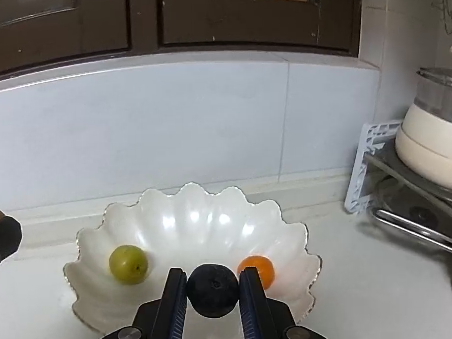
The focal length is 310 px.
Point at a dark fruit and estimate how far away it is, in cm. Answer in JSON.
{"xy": [213, 290], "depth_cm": 11.7}
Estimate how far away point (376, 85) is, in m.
0.450
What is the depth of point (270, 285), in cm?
34.5
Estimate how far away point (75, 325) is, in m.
0.313
